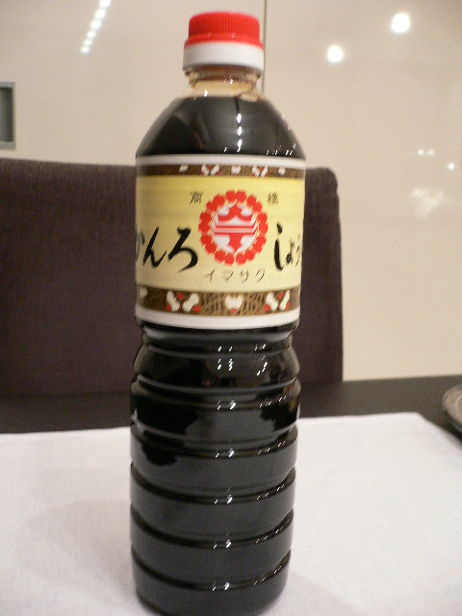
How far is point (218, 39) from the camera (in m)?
0.268
